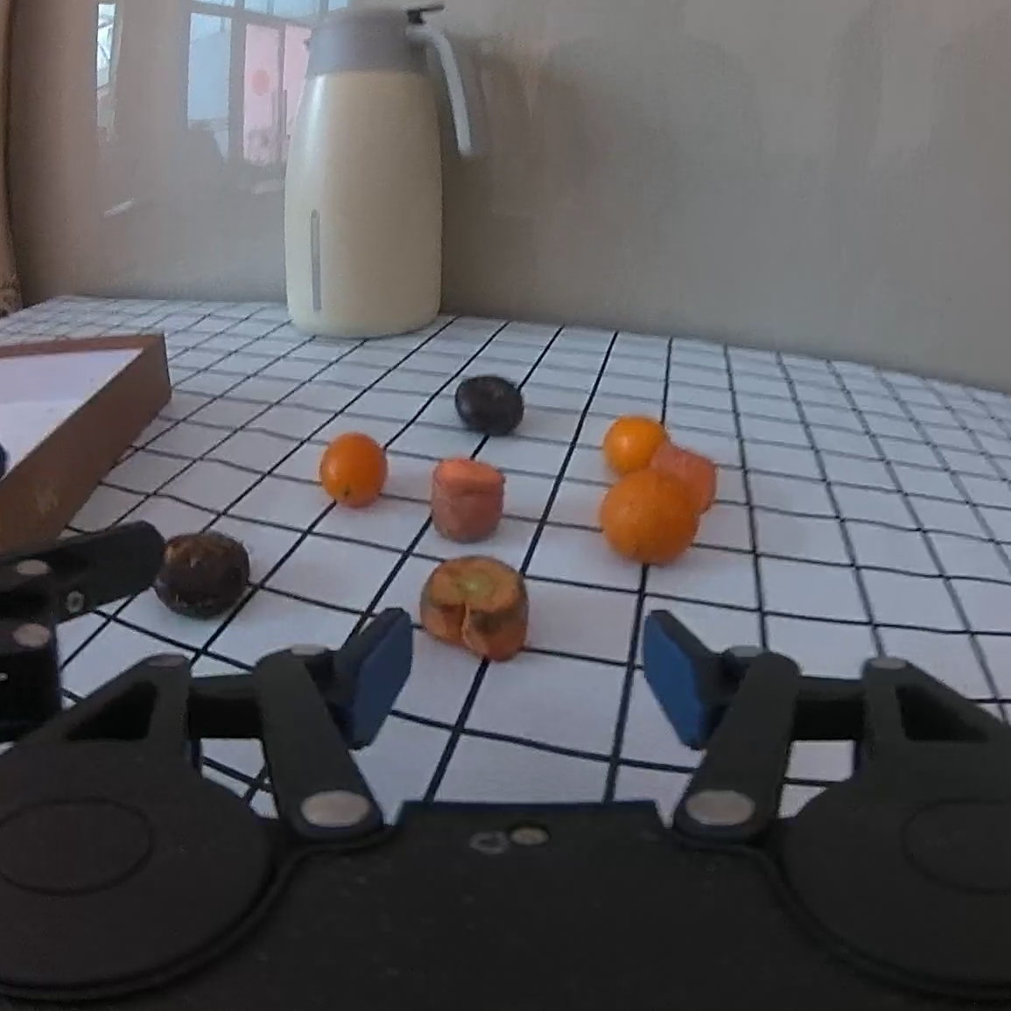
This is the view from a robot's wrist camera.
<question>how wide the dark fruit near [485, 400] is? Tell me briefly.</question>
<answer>About 0.037m across.</answer>
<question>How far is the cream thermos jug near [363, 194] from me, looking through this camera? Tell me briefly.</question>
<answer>0.451m or so.</answer>
